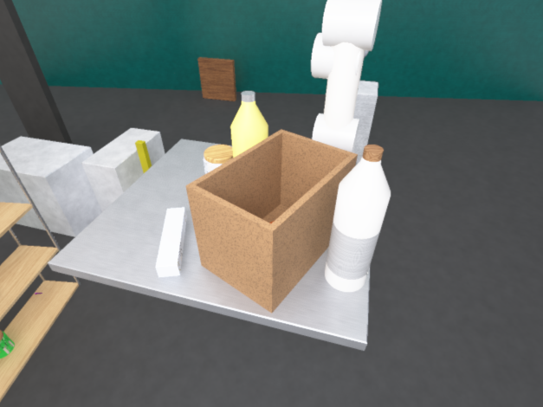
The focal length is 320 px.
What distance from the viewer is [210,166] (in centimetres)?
81.3

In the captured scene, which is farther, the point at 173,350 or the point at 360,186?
the point at 173,350

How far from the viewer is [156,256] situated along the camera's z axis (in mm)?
738

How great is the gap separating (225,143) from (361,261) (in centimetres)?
247.2

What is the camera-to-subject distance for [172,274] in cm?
68.9

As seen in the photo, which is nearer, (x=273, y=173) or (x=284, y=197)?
(x=273, y=173)

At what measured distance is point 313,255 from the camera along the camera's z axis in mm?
694

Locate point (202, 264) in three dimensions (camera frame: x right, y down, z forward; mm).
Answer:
(-155, 137, 712)

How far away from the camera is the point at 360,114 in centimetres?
206.8

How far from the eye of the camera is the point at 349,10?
633 mm

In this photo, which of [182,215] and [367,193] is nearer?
[367,193]

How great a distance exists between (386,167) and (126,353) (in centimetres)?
220.0

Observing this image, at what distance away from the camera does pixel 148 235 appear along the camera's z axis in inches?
31.27

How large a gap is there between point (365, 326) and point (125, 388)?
3.730ft

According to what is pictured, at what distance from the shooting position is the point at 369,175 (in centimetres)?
51.2

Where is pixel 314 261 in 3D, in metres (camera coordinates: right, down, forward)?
(0.098, 0.133, 0.722)

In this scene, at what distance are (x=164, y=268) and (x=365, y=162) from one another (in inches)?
18.08
